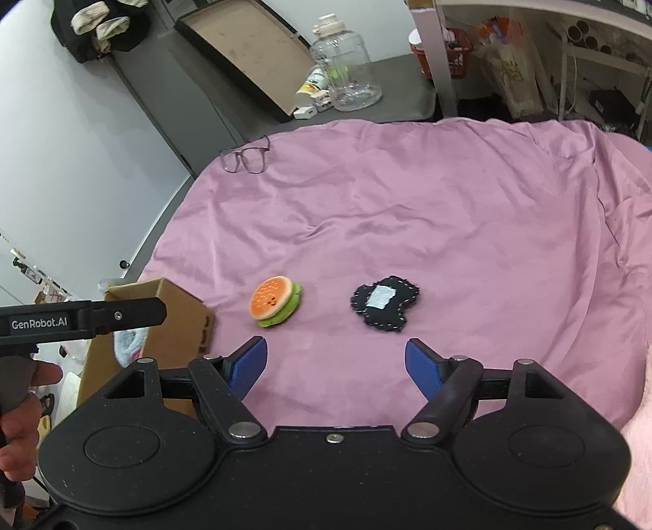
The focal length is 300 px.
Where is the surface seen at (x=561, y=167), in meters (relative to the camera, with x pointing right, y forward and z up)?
(0.295, 0.298, 0.132)

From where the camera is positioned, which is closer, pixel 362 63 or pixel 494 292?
pixel 494 292

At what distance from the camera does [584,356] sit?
0.197 m

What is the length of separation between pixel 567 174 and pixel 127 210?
1652 mm

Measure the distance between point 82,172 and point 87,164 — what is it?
0.045 metres

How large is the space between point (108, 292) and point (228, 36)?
2.291ft

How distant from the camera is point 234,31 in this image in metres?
0.615

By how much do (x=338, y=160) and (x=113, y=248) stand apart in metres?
1.320

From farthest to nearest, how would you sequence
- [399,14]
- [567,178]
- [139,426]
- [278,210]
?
[399,14] > [278,210] > [567,178] > [139,426]

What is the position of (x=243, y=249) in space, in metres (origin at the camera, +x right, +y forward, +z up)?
(-0.132, 0.426, 0.028)

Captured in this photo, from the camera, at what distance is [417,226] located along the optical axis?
1.103 ft

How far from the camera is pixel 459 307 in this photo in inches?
10.45

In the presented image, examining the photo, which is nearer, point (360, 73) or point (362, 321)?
point (362, 321)

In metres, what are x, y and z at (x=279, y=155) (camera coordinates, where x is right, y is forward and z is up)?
(-0.099, 0.517, 0.205)

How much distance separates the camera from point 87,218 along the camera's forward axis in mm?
1051

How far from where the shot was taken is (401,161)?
1.307ft

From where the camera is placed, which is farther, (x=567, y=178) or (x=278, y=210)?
(x=278, y=210)

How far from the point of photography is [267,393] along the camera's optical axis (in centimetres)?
28.7

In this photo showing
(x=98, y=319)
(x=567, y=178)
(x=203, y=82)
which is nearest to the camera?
(x=98, y=319)

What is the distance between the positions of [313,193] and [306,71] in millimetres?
606

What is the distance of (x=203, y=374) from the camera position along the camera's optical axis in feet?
0.264

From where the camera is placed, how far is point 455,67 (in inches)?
20.98

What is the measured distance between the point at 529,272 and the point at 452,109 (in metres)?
0.542
